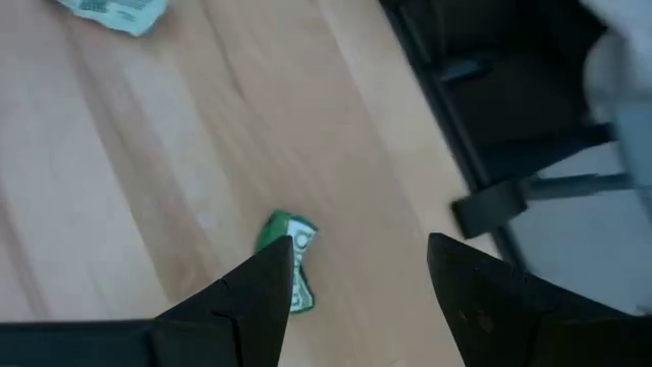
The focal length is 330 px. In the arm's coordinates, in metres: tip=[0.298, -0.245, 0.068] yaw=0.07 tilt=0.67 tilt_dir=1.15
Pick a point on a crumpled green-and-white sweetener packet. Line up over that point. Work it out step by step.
Crumpled green-and-white sweetener packet: at (301, 238)
Spot straight below the gripper: (304, 252)
Gap right in the picture: about -0.005 m
Gap up in the picture: about 0.005 m
Picture right, in the arm's axes = (cos(yaw), sin(yaw)) = (cos(0.07), sin(0.07)) = (0.998, 0.070)
Picture up, in the arm's axes = (-sin(yaw), cos(yaw)) = (-0.070, 0.998)
Move = gap right * picture right + gap up * picture up = -0.005 * (0.998, 0.070) + 0.005 * (-0.070, 0.998) = (-0.005, 0.005) m
Target = tip + move = (0.298, -0.245) + (-0.005, 0.005) = (0.293, -0.240) m
Distance to move = sqrt((-0.005)^2 + 0.005^2) = 0.007 m
Lined up before the move (within 0.02 m)? 0.007 < 0.02, so yes
